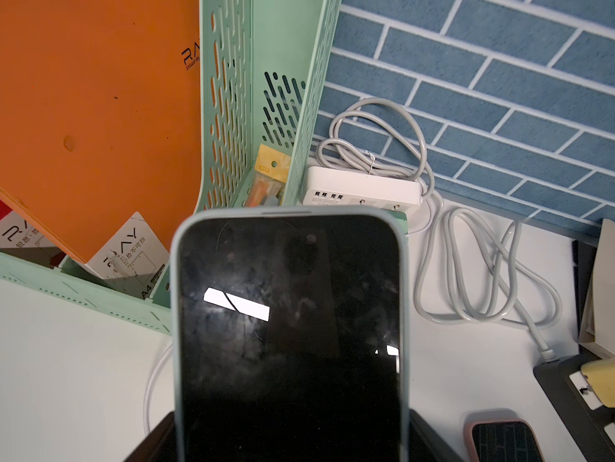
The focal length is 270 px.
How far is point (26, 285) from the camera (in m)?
0.287
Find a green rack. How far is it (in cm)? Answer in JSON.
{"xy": [266, 41], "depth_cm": 27.9}
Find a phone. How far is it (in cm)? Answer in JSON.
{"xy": [503, 449], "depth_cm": 27.7}
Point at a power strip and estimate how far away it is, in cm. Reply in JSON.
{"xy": [333, 188], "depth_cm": 35.5}
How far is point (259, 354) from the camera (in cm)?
8.1
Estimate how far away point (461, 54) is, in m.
0.324
